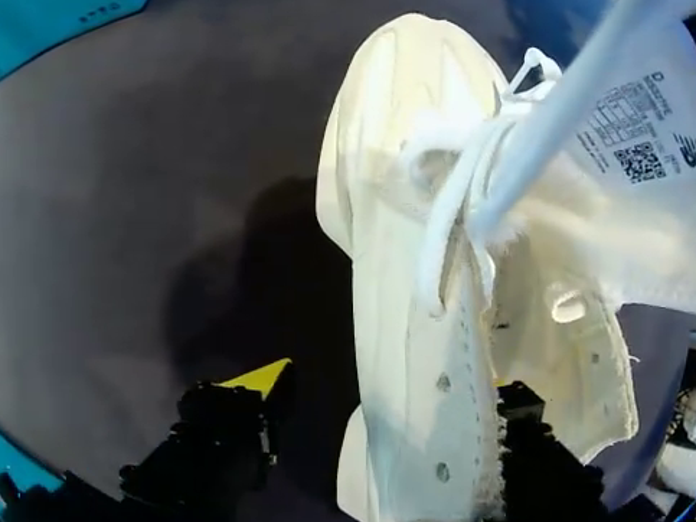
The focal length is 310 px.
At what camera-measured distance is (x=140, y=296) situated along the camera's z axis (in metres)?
0.142

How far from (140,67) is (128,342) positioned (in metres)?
0.184

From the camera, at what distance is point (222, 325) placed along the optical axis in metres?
0.147

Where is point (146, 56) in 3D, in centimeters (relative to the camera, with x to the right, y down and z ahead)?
(-14.8, -14.3, 14.6)

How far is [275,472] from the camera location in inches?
5.71

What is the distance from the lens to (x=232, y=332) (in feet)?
0.483

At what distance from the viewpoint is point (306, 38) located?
0.158 metres

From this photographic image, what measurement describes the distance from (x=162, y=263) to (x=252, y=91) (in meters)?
0.110

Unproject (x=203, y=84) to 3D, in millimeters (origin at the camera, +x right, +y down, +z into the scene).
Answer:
(-91, -107, 150)

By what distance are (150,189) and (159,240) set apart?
0.100ft

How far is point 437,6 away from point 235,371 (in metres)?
0.289

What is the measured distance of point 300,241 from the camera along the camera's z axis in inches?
6.02

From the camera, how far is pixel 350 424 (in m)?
0.148

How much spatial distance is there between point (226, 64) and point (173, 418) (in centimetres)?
21.7

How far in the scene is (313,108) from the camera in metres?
0.156

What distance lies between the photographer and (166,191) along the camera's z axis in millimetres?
146

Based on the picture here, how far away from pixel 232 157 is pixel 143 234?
0.221 ft

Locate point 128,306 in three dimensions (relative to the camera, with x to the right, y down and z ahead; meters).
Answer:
(-0.126, 0.027, 0.141)
